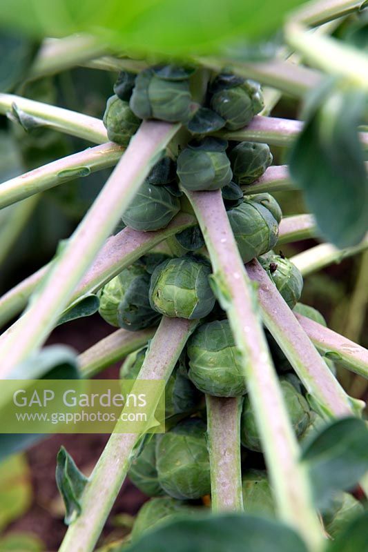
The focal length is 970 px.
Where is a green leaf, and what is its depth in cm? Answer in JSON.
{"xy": [70, 484], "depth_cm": 40.9}
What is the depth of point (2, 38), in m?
0.354
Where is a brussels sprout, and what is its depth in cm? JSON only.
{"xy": [184, 460], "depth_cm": 50.0}
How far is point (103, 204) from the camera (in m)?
0.359
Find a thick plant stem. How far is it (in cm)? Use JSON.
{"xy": [298, 346], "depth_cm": 41.6}
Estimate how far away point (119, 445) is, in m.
0.434
